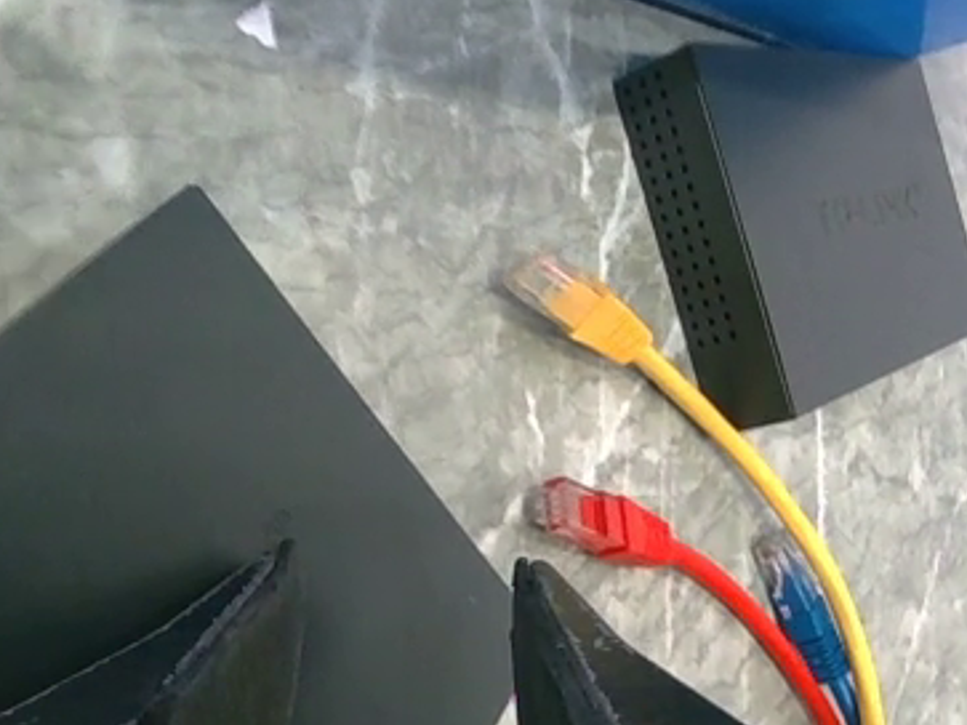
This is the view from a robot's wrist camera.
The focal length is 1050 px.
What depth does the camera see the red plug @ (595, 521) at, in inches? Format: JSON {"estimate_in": 9.0}
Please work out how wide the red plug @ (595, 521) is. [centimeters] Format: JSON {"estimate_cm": 1.5}
